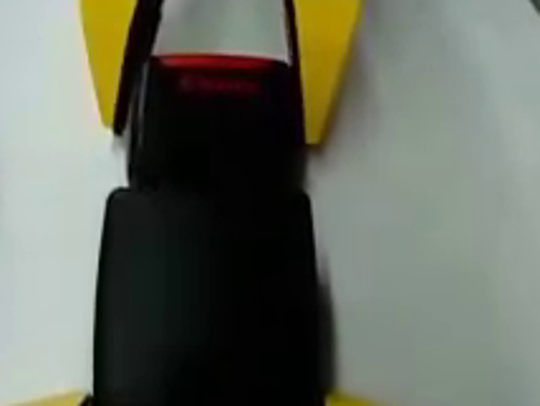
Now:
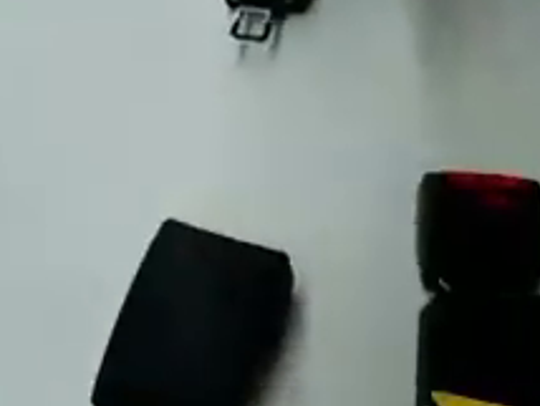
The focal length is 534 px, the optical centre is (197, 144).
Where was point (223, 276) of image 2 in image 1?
out of view
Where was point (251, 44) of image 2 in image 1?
out of view
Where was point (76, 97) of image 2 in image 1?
out of view
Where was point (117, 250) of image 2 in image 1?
out of view
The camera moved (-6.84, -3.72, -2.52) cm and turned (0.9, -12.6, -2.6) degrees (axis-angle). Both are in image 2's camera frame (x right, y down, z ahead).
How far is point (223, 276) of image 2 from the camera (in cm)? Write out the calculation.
Same point in image 1: out of view, so can't triangulate
Depth ≈ 17.3 cm
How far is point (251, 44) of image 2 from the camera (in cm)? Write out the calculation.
Same point in image 1: out of view, so can't triangulate
Depth ≈ 29.1 cm
